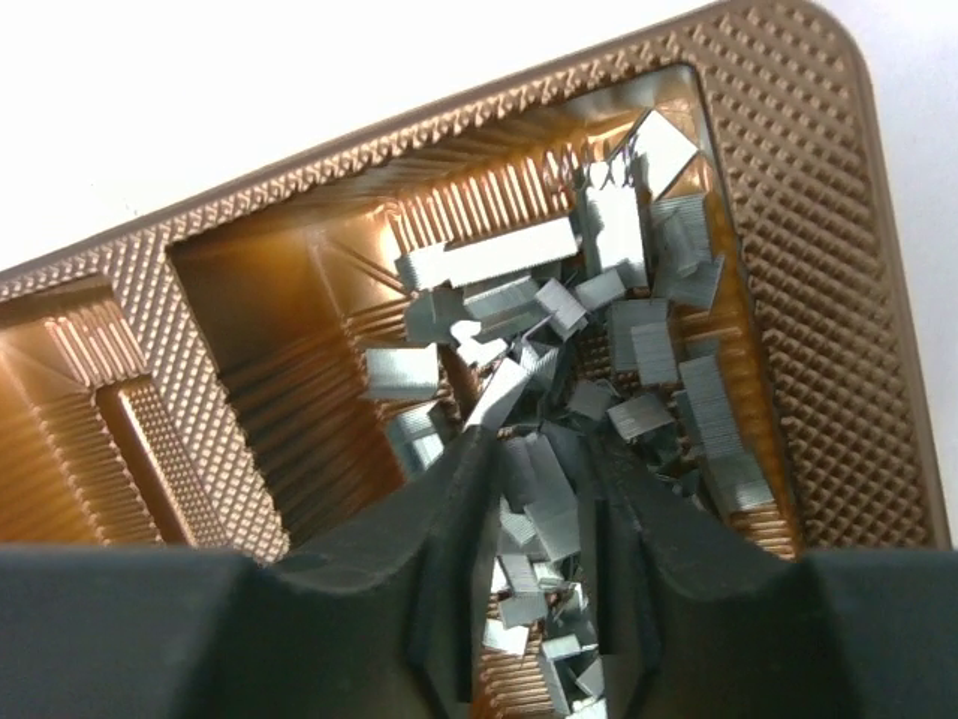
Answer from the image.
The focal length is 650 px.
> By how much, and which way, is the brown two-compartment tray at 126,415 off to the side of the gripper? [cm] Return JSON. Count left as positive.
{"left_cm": 12}
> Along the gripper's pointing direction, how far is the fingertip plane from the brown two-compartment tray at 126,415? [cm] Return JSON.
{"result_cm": 3}
